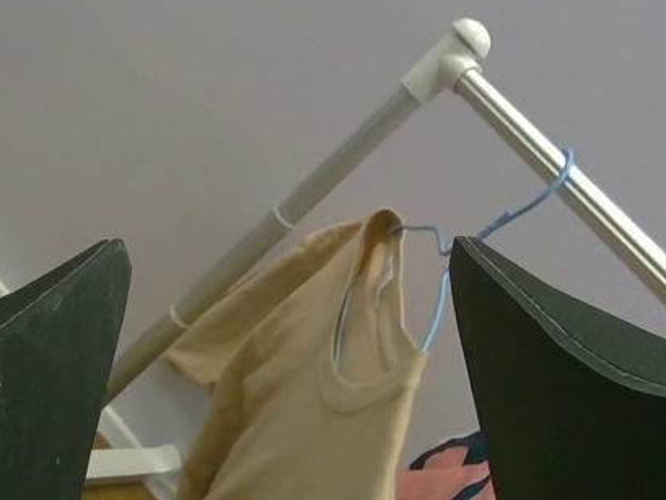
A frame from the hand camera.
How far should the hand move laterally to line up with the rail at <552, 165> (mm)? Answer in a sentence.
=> The side offset from the fingertips to the rail at <552, 165> works out to 146 millimetres right.
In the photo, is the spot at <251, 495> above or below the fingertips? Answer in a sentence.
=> The spot at <251, 495> appears below the fingertips in the photo.
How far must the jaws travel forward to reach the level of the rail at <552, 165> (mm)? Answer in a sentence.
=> The approach-axis offset between the TCP and the rail at <552, 165> is 156 millimetres.
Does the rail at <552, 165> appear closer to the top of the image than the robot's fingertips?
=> Yes.
